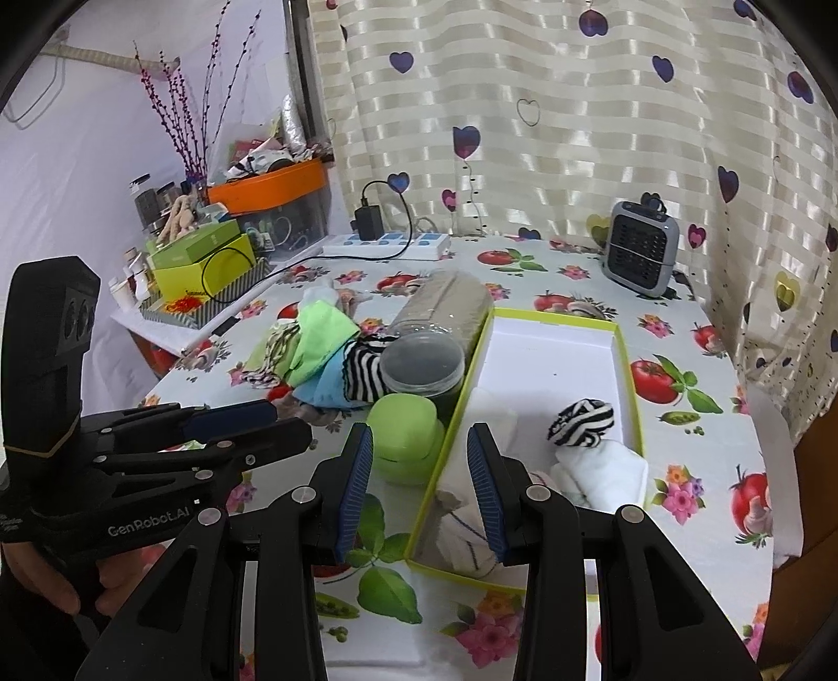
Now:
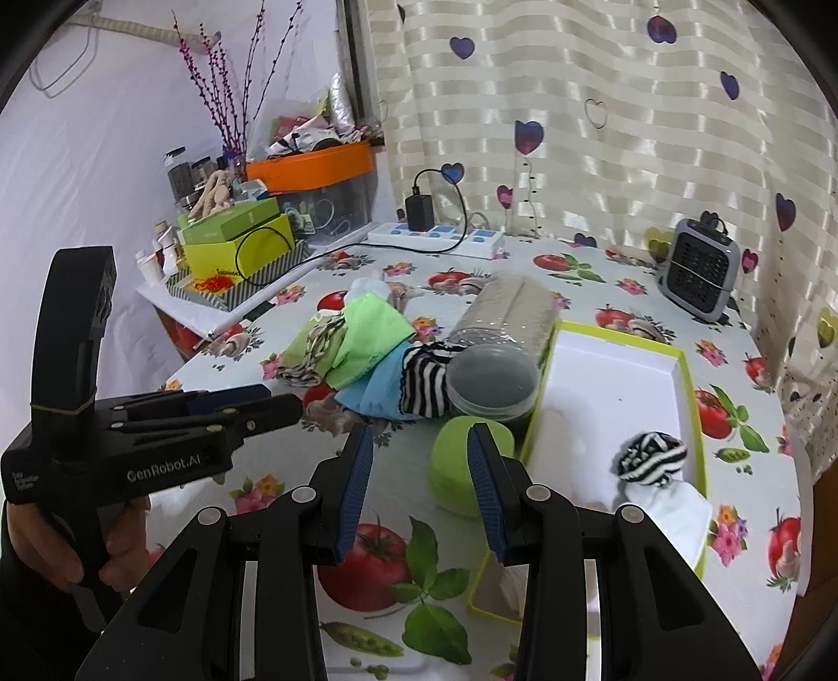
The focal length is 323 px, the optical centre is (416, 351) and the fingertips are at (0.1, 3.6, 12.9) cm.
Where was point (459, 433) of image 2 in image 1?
[398, 412]
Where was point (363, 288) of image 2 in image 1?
[313, 296]
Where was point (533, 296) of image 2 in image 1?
[464, 288]
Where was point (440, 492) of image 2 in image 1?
[382, 466]
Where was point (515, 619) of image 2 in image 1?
[455, 573]
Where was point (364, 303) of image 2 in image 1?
[314, 308]
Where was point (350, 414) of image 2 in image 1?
[306, 407]
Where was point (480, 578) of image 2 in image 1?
[419, 537]
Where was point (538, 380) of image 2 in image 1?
[462, 359]
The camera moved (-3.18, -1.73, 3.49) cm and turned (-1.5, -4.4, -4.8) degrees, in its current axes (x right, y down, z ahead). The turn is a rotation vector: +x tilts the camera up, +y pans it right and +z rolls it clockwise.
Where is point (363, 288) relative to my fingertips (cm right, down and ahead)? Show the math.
In image 1: (313, 296)
Lens distortion: too large to triangulate
Depth ≈ 35.6 cm
Right of the camera ≈ -6.1 cm
Down from the camera ≈ -7.1 cm
Offset = (right, down, depth) − fingertips = (-6.1, -7.1, 35.6) − (0.1, 3.6, 12.9) = (-6.2, -10.7, 22.7) cm
Between the fingers? no
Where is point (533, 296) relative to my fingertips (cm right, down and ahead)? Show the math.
In image 1: (464, 288)
Lens distortion: too large to triangulate
Depth ≈ 30.3 cm
Right of the camera ≈ 11.6 cm
Down from the camera ≈ -5.5 cm
Offset = (right, down, depth) − fingertips = (11.6, -5.5, 30.3) − (0.1, 3.6, 12.9) = (11.5, -9.1, 17.4) cm
Between the fingers? no
